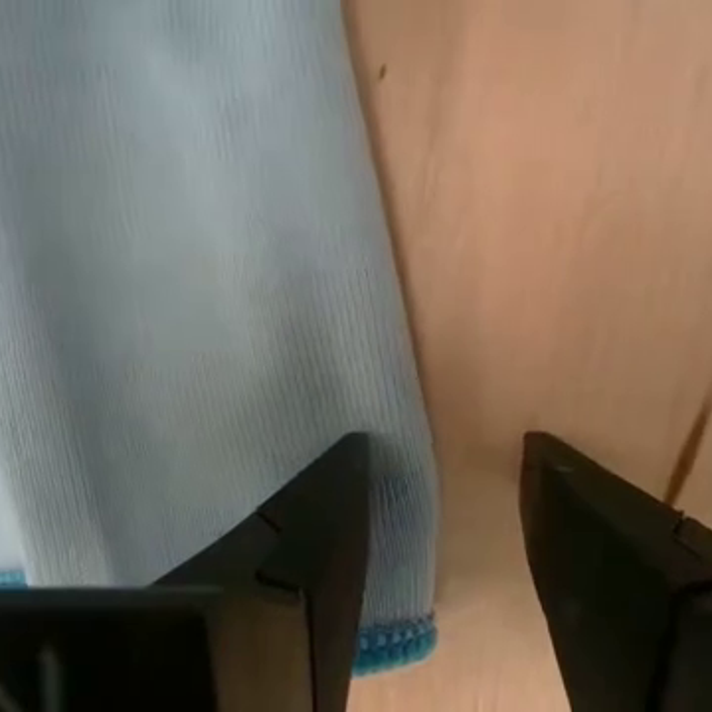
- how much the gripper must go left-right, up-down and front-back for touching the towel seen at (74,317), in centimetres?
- 6.3 centimeters left, 2.5 centimeters up, 0.8 centimeters forward.
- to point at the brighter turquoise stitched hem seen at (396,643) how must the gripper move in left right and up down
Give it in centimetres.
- 0.7 centimeters left, 3.0 centimeters down.
